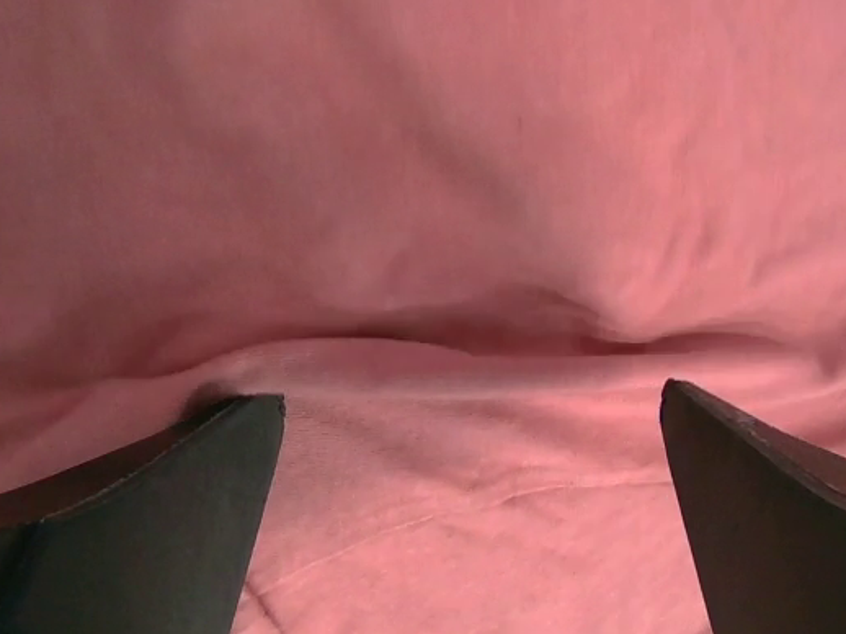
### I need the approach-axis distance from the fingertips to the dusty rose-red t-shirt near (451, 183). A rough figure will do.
34 mm ahead.

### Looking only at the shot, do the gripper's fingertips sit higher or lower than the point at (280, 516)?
In the shot, the gripper's fingertips appear higher than the point at (280, 516).

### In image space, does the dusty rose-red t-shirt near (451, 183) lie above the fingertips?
Yes.

